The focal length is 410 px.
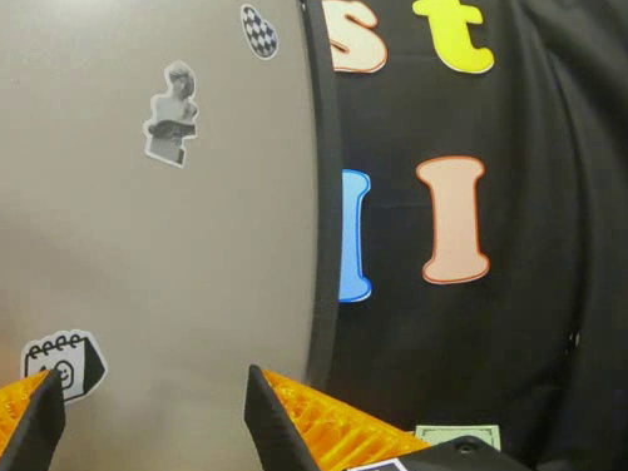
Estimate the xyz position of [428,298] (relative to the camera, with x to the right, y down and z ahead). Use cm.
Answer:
(24.5, 14.5, 80.4)

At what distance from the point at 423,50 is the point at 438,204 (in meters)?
0.39

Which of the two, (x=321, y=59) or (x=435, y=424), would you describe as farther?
(x=435, y=424)

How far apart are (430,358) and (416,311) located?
0.13 m

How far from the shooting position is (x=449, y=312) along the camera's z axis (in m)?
0.81

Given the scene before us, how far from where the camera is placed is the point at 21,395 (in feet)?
0.34

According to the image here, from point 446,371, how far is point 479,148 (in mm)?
524

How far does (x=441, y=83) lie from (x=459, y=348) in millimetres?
630

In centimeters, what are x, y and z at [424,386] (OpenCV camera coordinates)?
(27.0, 36.0, 80.3)

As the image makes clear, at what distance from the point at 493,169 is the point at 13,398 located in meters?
0.90

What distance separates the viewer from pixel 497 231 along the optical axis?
811mm

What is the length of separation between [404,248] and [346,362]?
0.28 meters

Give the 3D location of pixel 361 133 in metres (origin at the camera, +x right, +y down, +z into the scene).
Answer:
(0.107, -0.226, 0.793)

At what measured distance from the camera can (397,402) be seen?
80.1 cm

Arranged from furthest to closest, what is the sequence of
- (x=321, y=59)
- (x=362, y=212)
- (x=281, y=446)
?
(x=362, y=212) → (x=321, y=59) → (x=281, y=446)

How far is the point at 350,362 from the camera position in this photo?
2.605 feet

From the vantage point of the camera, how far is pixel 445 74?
82.1 cm

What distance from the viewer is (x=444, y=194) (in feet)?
2.66

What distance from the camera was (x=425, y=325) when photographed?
2.637 feet

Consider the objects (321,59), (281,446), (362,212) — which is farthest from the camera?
(362,212)

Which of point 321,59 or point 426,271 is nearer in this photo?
point 321,59

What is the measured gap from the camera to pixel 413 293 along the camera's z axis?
0.80 metres

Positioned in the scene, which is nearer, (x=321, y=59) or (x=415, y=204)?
(x=321, y=59)
